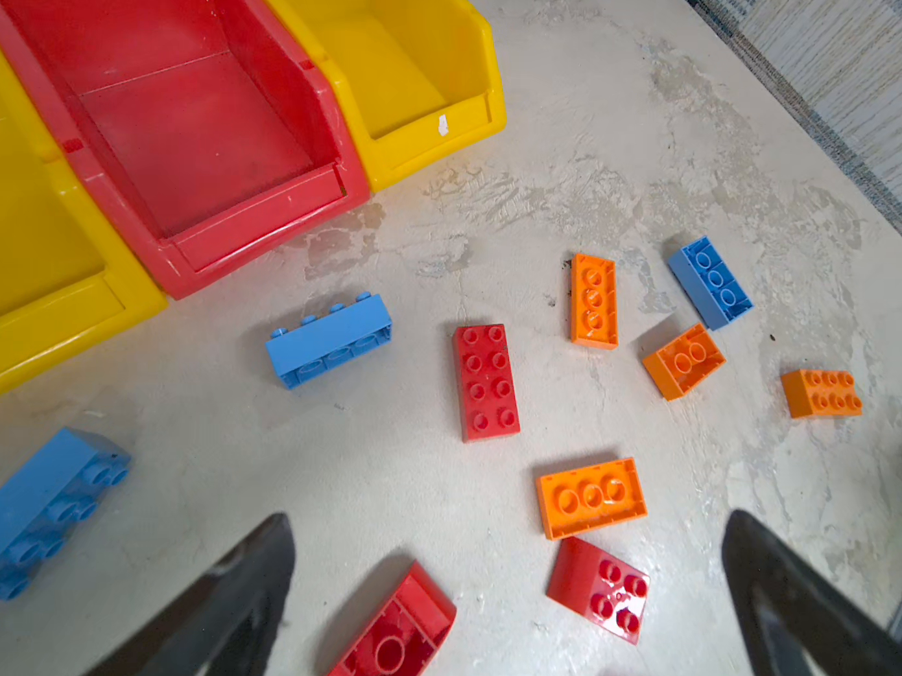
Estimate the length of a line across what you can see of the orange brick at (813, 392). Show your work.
Physical size ≈ 5.2 cm
Edge pixels: (786, 394), (855, 391)
Size in the image = √((855 − 786)² + (394 − 391)²) = 69 px
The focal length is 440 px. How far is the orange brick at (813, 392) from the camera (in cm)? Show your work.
Distance from the camera = focal length × physical size / size in the image = 440 × 5.2 / 69 = 33.2 cm
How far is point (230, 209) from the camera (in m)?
0.23
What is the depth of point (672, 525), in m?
0.27
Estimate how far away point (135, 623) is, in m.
0.20
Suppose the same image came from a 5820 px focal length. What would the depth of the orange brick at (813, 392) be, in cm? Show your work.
Distance from the camera = focal length × physical size / size in the image = 5820 × 5.2 / 69 = 438.6 cm
